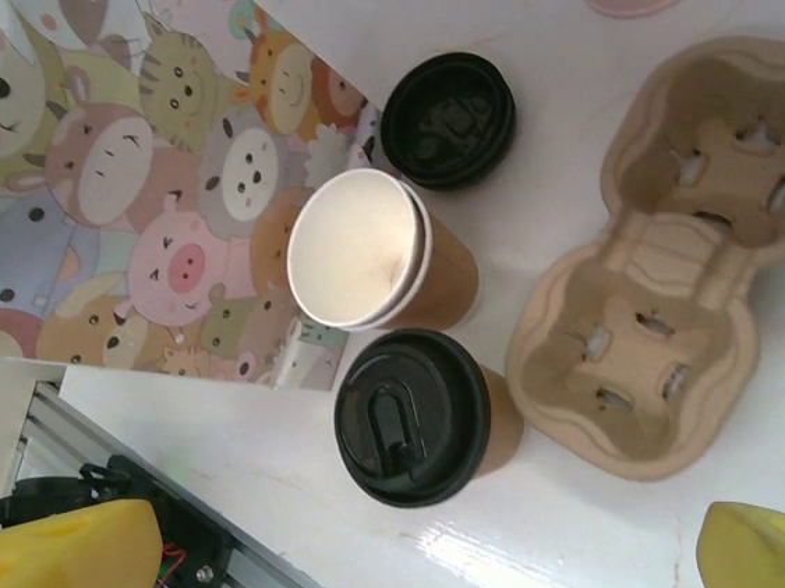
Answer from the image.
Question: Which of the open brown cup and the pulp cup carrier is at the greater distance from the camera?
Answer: The open brown cup.

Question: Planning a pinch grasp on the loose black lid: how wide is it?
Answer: Approximately 3.5 inches.

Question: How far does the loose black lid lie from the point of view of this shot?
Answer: Approximately 14.7 inches.

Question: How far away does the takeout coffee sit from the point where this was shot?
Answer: Approximately 10.1 inches.

